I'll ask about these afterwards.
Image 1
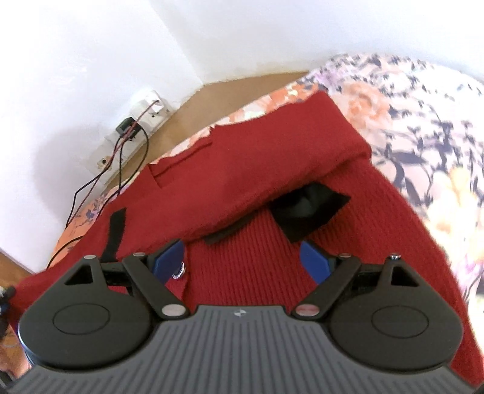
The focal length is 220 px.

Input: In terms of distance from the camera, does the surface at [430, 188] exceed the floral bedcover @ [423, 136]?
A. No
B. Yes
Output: A
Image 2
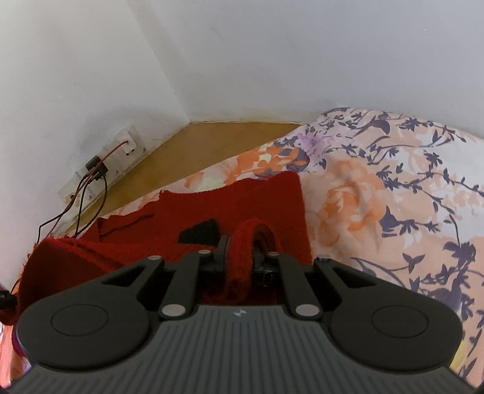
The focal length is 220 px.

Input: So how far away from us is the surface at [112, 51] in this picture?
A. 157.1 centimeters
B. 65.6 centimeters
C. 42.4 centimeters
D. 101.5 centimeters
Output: C
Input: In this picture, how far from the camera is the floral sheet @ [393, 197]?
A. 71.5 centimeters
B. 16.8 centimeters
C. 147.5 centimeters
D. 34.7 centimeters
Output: B
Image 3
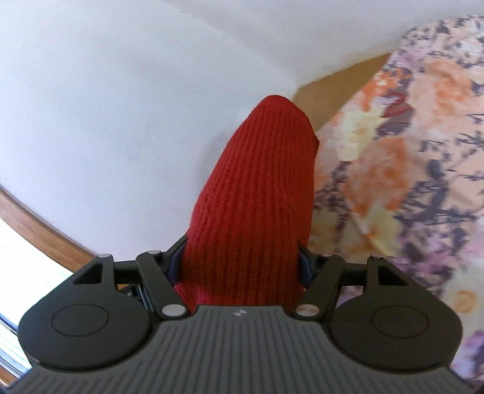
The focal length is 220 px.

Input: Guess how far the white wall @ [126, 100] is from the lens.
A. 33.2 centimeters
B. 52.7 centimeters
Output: B
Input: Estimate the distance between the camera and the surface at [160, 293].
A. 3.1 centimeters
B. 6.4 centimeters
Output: B
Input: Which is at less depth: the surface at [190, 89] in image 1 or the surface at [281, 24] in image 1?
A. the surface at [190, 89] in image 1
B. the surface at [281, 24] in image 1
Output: B
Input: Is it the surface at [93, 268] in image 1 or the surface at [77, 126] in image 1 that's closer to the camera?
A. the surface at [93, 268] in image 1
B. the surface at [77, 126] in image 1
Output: A
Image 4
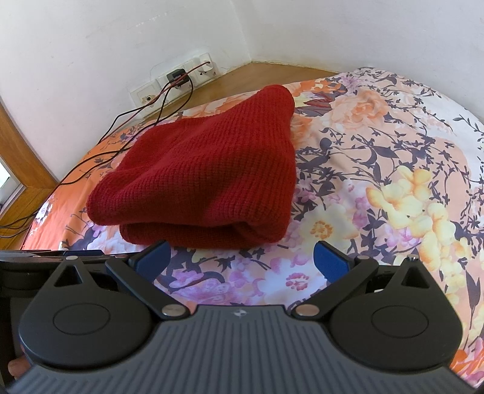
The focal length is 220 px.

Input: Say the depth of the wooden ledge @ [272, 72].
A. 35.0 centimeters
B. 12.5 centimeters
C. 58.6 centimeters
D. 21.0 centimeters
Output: C
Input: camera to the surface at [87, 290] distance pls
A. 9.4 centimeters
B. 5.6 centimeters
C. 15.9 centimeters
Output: B
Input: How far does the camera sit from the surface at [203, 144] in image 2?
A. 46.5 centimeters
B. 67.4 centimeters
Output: A
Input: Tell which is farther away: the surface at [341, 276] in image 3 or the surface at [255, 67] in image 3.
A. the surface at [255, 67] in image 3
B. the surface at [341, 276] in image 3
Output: A
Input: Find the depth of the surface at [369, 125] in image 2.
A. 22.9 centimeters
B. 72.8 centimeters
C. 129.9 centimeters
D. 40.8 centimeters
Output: A
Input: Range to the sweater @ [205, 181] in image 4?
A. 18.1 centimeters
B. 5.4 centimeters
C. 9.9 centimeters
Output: A
